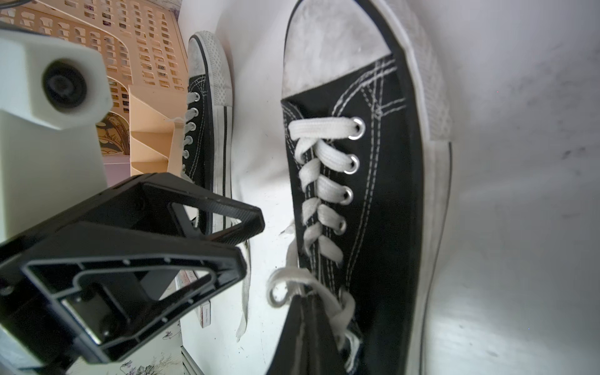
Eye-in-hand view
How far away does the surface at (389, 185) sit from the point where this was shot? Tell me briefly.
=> Around 9.2cm.
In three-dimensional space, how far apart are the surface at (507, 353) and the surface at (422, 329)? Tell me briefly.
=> Just about 3.1cm.
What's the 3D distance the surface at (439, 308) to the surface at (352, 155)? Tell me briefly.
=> Just about 8.5cm.
